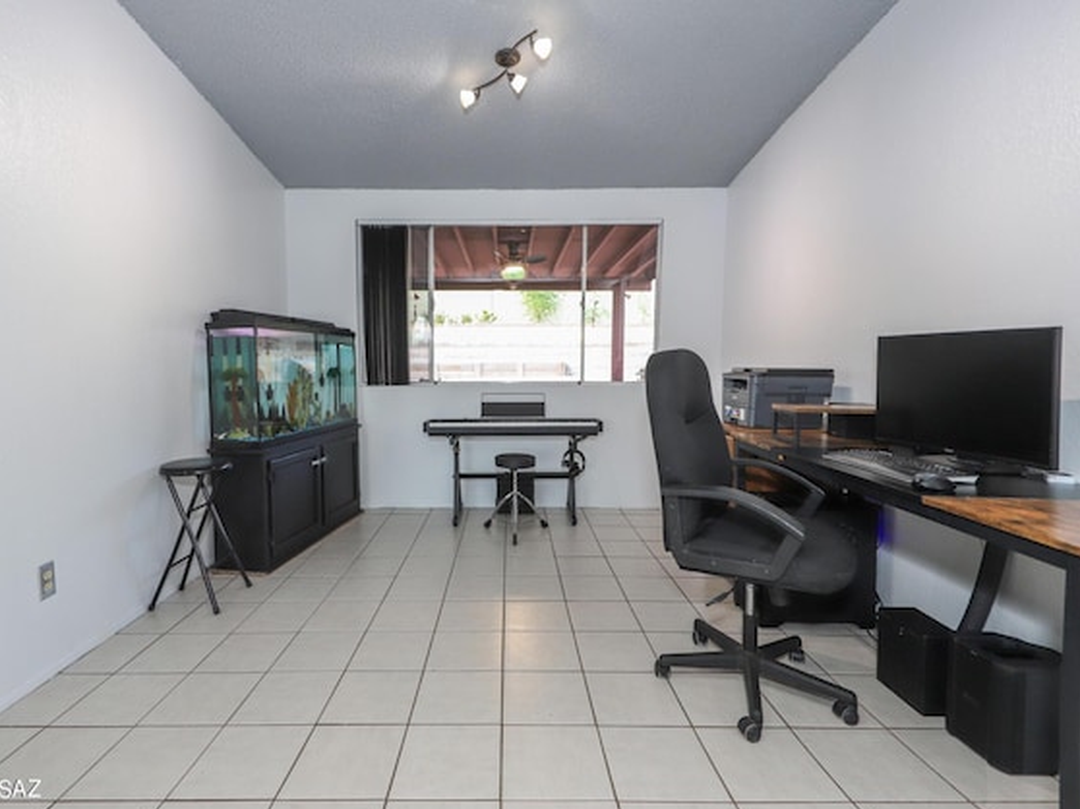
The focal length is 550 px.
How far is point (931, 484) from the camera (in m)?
1.599
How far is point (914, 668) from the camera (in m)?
1.932
